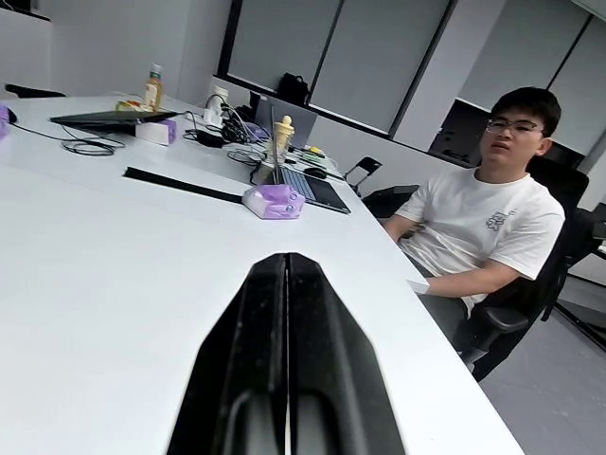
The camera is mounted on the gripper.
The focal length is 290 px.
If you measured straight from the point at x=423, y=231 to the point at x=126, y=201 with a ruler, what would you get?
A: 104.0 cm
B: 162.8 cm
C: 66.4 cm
A
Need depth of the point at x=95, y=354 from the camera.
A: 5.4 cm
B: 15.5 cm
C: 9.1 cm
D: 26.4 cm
D
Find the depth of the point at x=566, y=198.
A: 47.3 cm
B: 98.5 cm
B
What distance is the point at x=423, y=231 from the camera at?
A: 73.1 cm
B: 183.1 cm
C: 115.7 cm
C
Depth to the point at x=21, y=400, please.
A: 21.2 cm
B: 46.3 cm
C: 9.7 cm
A
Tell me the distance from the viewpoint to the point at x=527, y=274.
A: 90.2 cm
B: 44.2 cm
A
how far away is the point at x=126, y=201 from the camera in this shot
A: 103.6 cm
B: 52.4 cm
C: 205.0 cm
B
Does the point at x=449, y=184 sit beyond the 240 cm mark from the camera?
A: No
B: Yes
A
